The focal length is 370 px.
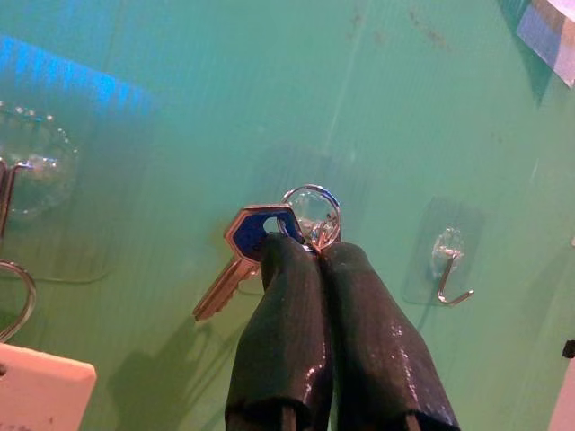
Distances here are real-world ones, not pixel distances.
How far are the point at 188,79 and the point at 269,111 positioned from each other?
0.029 meters

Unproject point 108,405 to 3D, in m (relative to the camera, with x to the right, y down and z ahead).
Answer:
(-0.058, 0.060, 0.117)

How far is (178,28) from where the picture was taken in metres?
0.107

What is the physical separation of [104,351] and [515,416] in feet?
1.068

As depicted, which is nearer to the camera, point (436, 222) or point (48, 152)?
point (48, 152)

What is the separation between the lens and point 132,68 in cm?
10.2

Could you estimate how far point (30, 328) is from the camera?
101mm

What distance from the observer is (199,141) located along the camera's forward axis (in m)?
0.116

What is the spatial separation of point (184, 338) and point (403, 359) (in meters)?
0.088

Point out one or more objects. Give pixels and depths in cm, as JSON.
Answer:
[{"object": "white tag", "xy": [40, 395], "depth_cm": 8.9}, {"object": "keys", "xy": [243, 260], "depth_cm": 11.6}]

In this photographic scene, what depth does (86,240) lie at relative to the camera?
0.104m

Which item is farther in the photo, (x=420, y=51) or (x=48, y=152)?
(x=420, y=51)

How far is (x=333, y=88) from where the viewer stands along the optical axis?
139 millimetres

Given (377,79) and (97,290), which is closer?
(97,290)

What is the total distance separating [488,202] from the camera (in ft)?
0.694

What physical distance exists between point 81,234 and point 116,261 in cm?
1.3

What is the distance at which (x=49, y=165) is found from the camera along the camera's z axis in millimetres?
95

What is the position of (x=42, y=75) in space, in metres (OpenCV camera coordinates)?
(-0.062, -0.036, 0.092)
